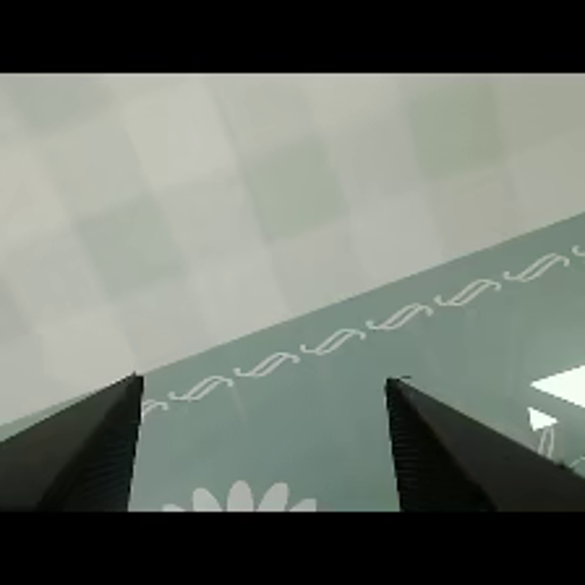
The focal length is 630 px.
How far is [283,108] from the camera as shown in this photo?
267 millimetres

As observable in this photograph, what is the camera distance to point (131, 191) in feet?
0.900

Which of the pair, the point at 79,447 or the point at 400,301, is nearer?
the point at 79,447

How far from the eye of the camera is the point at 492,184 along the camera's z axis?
28.6 centimetres

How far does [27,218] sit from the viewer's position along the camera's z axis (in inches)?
10.81

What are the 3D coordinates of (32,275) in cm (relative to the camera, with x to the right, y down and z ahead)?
(-10.8, -1.2, 28.3)

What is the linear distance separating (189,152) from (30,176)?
0.226 ft

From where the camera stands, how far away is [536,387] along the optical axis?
32.3 cm

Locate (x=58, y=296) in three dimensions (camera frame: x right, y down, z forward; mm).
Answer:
(-98, -3, 288)

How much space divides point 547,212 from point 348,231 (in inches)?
3.69

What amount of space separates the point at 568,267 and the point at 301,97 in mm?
153

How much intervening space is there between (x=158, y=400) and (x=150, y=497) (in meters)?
0.056

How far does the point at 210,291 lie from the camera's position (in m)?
0.293

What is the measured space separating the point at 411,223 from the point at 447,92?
0.058 meters

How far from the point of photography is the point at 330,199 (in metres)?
0.282

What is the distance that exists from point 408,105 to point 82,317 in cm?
17.5

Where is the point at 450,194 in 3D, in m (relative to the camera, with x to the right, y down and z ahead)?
(0.081, -0.049, 0.286)

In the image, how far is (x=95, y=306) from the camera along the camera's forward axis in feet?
0.953

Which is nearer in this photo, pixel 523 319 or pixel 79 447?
pixel 79 447

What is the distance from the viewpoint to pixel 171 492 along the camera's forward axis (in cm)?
32.6
